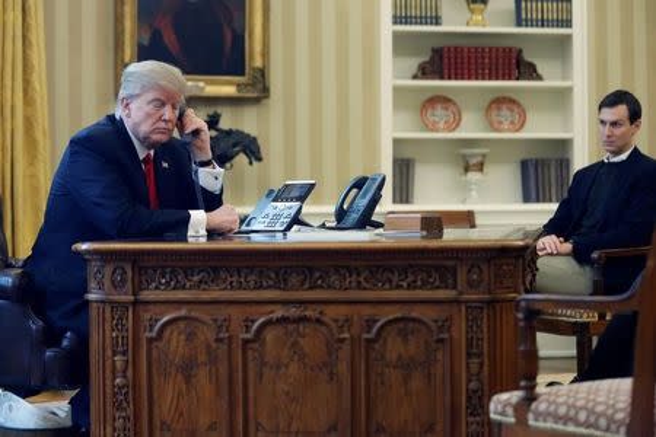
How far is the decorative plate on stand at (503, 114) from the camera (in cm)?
677.3
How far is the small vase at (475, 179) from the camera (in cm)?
662.9
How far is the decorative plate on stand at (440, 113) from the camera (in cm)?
674.6
